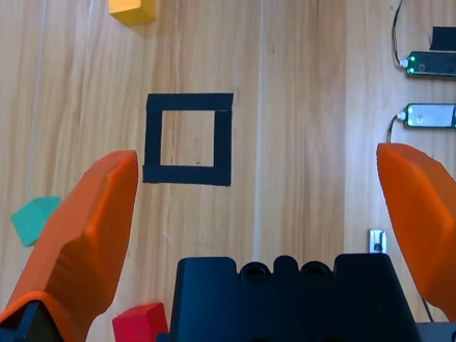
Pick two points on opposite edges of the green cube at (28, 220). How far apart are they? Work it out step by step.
Real span ≈ 5.1 cm
Opposite edges: (18, 237), (44, 196)
Apparent span = √((44 - 18)² + (237 - 196)²) = 49 px
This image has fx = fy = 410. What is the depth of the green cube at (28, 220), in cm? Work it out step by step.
Depth = focal length × real span / apparent span = 410 × 5.1 / 49 = 42.7 cm
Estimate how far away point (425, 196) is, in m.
0.107
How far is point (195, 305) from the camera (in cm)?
7.2
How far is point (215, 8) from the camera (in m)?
0.467
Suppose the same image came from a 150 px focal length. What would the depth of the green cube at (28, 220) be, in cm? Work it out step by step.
Depth = focal length × real span / apparent span = 150 × 5.1 / 49 = 15.6 cm
